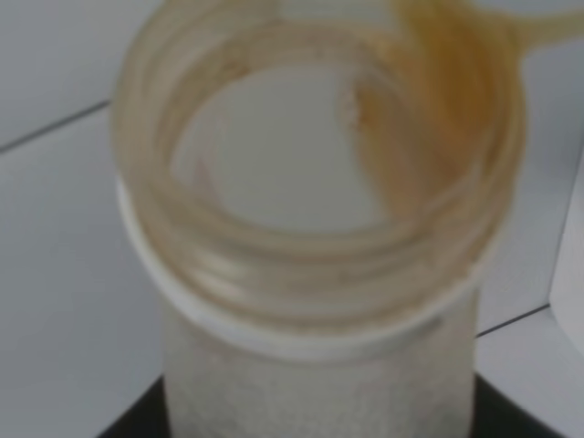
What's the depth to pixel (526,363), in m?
0.37 meters
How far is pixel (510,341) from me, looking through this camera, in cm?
37 centimeters
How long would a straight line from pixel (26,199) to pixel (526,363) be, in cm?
32 centimeters
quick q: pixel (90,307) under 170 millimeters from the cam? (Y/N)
N
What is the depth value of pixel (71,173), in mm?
234 millimeters
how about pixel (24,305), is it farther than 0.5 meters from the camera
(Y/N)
N
